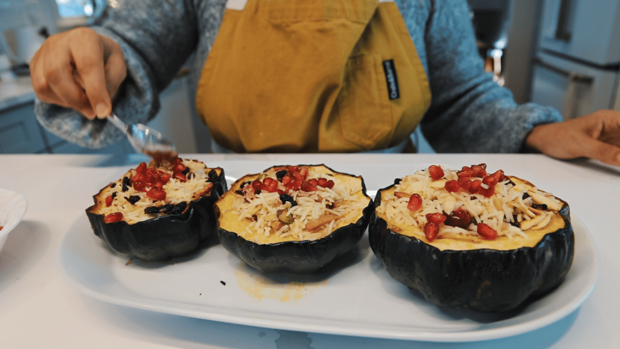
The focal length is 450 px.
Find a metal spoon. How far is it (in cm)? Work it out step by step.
Position in the image: (146, 140)
Edge pixels: (107, 117), (175, 157)
Apparent span = √((175 − 107)² + (157 − 117)²) = 79 px
True span ≈ 7.6 cm
Depth = focal length × true span ÷ apparent span = 450 × 7.6 ÷ 79 = 43.3 cm
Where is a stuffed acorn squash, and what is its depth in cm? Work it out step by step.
Position in the image: (472, 237)
Edge pixels: (370, 222), (573, 251)
Apparent span = √((573 − 370)² + (251 − 222)²) = 205 px
True span ≈ 12.5 cm
Depth = focal length × true span ÷ apparent span = 450 × 12.5 ÷ 205 = 27.4 cm
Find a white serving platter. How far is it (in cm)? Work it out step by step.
Position in the image: (306, 295)
Edge pixels: (60, 269), (577, 306)
Apparent span = √((577 − 60)² + (306 − 269)²) = 518 px
True span ≈ 33.8 cm
Depth = focal length × true span ÷ apparent span = 450 × 33.8 ÷ 518 = 29.4 cm
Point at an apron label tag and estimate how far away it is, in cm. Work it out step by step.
Position in the image: (391, 79)
Edge pixels: (387, 59), (394, 99)
Apparent span = √((394 − 387)² + (99 − 59)²) = 41 px
True span ≈ 4.3 cm
Depth = focal length × true span ÷ apparent span = 450 × 4.3 ÷ 41 = 47.2 cm
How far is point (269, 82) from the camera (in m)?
0.490
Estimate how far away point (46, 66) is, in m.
0.408
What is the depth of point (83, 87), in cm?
43.2
